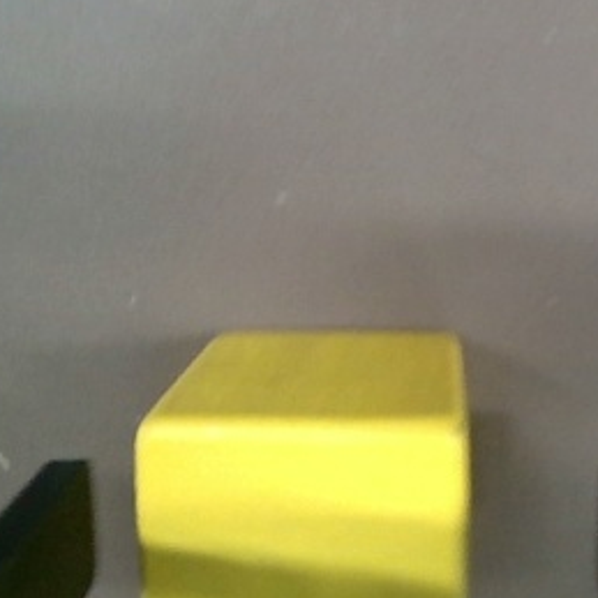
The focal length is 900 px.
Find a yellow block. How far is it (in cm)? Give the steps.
Position in the image: (303, 462)
Opposite edges: (139, 525), (465, 525)
Size in pixels = 465 - 139 = 326 px
Actual size ~ 4.7 cm
Depth = focal length * actual size / size in pixels = 900 * 4.7 / 326 = 13.0 cm
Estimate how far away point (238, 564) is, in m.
0.13
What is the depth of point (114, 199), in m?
0.18
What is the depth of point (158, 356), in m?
0.18
